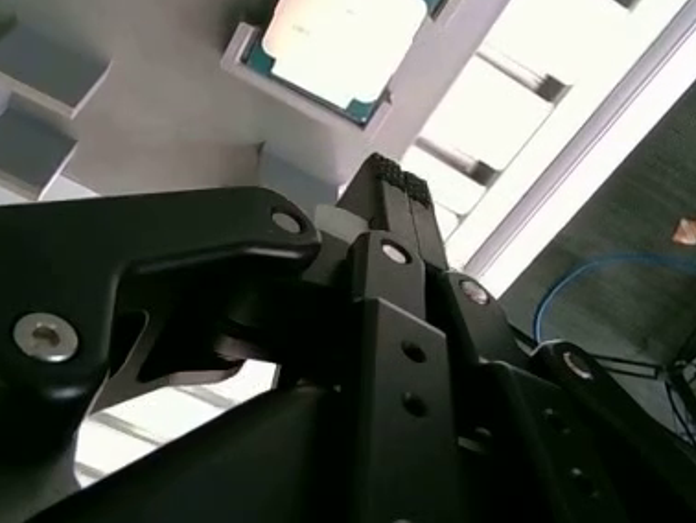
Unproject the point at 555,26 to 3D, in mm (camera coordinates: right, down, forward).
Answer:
(71, -81, 253)

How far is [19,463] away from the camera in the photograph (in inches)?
2.88

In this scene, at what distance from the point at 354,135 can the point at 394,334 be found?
0.578ft

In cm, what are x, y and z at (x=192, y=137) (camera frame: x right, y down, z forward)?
(-5.7, -4.6, 26.5)

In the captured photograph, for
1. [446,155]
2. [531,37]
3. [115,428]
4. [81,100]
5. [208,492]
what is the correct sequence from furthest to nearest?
[115,428], [446,155], [531,37], [81,100], [208,492]

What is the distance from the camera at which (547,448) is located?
8.9cm

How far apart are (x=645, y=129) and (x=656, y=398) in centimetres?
121.4

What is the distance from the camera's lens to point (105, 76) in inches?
9.82

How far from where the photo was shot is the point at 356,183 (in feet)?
0.55

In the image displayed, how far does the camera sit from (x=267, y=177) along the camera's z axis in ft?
0.83

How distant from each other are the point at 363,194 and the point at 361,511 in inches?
3.98

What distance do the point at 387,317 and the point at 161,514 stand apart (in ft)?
0.15

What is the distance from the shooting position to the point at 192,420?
350mm

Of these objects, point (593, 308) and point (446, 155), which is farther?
point (593, 308)

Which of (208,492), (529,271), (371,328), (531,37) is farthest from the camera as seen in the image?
(529,271)

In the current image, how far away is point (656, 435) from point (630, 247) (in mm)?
1289

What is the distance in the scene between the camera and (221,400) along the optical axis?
345 millimetres

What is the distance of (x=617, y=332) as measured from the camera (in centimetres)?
142.2

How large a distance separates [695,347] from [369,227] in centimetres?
136.3

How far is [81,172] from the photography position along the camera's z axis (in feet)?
0.89

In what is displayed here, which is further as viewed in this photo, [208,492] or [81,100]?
[81,100]

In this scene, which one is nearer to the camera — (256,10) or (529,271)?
(256,10)

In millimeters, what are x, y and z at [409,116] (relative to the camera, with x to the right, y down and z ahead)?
(22, -52, 263)
